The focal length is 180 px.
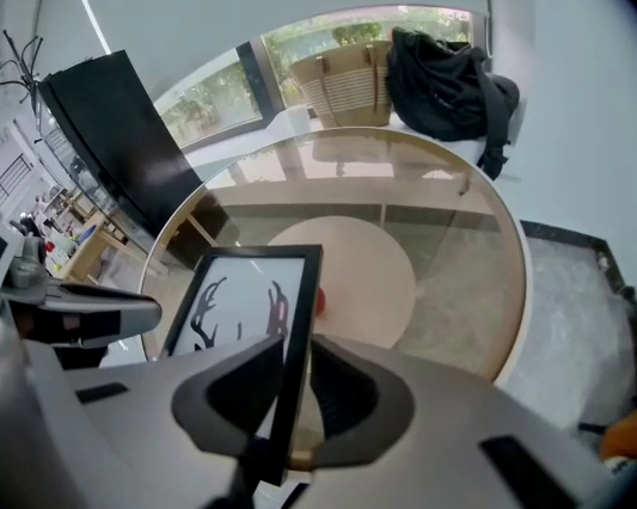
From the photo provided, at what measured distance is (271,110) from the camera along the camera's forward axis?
0.649 m

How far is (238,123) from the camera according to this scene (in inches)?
31.24

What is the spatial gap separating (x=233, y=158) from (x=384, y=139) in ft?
1.909

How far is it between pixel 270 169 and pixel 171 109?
1.391m

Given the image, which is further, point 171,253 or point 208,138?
point 208,138

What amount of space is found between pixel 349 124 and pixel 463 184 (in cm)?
40.3

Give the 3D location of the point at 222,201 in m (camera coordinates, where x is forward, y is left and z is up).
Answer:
(0.414, 0.245, 0.136)

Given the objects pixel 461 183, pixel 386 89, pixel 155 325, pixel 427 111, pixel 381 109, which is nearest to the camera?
pixel 155 325

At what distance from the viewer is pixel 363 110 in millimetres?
462

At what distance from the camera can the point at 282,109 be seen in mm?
702

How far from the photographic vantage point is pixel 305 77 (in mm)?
412

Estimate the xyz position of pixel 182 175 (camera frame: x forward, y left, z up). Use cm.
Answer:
(65.5, 62.8, 36.7)

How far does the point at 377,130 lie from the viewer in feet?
1.184

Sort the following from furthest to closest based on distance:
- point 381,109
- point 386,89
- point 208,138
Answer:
point 208,138 → point 381,109 → point 386,89

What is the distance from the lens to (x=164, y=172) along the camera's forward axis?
0.566m

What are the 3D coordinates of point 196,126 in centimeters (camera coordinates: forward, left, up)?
(103.3, 94.2, 101.2)

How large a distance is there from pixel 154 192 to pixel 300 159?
0.627m

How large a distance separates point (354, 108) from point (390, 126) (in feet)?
0.460

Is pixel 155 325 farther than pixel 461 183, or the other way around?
pixel 461 183

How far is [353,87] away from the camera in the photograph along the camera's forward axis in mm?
411

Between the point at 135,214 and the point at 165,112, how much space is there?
1.159 metres

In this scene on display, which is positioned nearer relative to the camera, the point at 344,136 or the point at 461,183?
the point at 461,183

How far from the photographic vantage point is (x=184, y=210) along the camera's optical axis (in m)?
0.335
